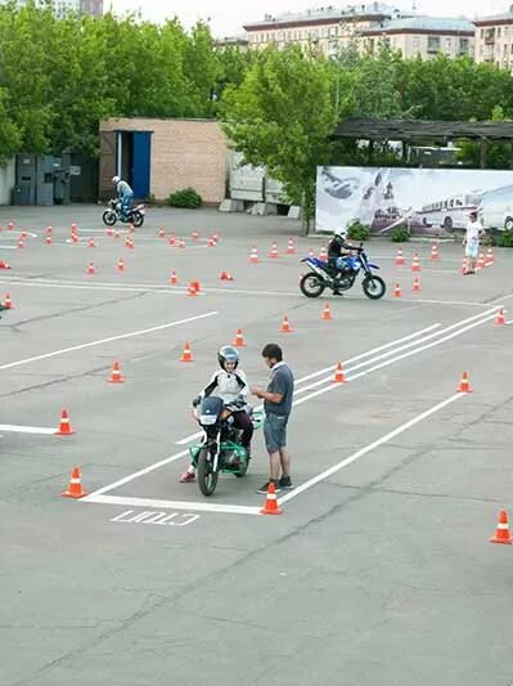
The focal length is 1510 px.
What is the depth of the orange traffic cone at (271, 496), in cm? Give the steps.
Edge pixels: (271, 481), (270, 515)
True span ≈ 32.4 cm
Span in the image = √((271 - 270)² + (515 - 481)²) = 34 px
Distance = focal length · true span / span in the image = 1510 · 32.4 / 34 = 1438.9 cm
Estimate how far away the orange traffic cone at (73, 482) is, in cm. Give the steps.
Edge pixels: (74, 466), (74, 498)
True span ≈ 31.9 cm
Span in the image = 498 - 466 = 32 px
Distance = focal length · true span / span in the image = 1510 · 31.9 / 32 = 1505.3 cm
